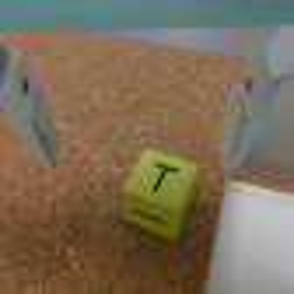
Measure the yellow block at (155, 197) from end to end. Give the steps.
Real size ≈ 4.3 cm
Edge pixels: (146, 226), (170, 156)
Size in the image = √((170 - 146)² + (226 - 156)²) = 74 px
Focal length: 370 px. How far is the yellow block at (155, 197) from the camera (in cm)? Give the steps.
Depth = focal length · real size / size in the image = 370 · 4.3 / 74 = 21.5 cm
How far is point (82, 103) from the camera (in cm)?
29.9
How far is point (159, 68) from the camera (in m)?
0.330
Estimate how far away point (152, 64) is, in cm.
33.4
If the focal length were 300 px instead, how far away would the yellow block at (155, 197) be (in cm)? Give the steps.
Depth = focal length · real size / size in the image = 300 · 4.3 / 74 = 17.4 cm
